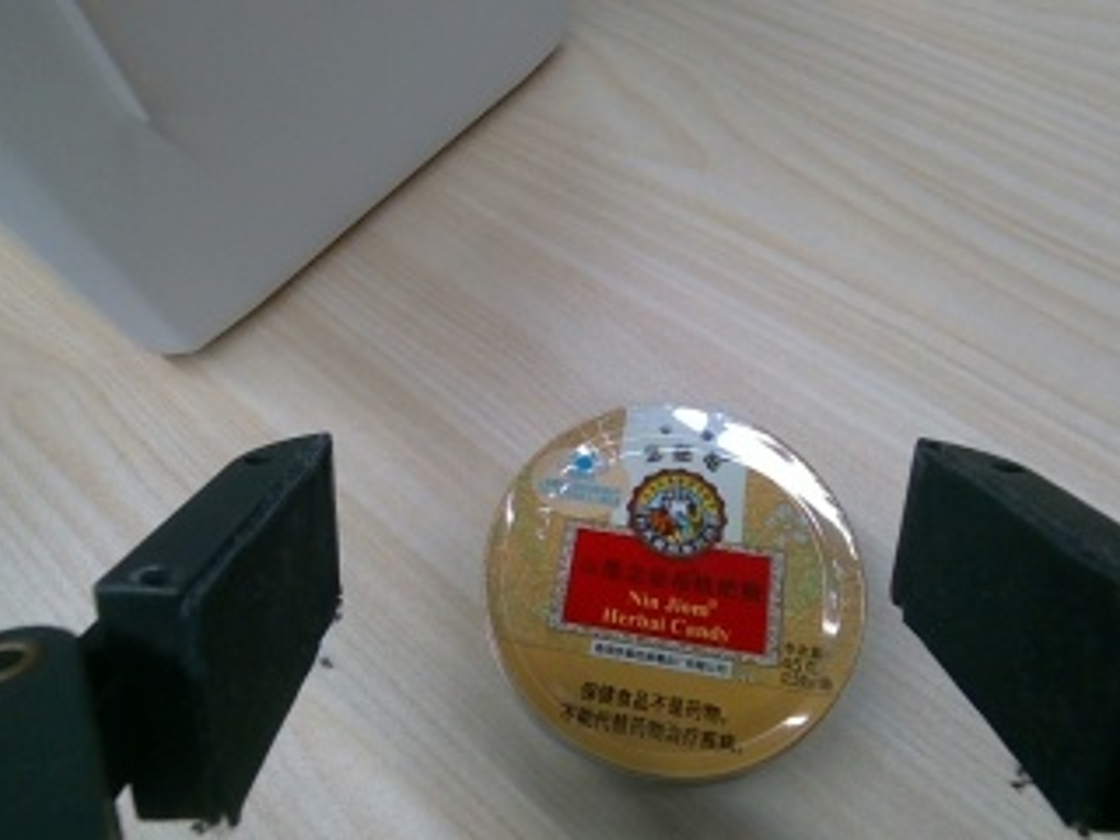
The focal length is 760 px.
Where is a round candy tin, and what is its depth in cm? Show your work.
Position in the image: (673, 568)
Edges: (488, 593), (862, 593)
Span in pixels = 862 - 488 = 374 px
Physical span ≈ 6.7 cm
Depth = focal length × physical span / span in pixels = 760 × 6.7 / 374 = 13.6 cm
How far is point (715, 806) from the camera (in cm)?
14.5
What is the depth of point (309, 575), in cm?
8.7
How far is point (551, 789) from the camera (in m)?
0.15
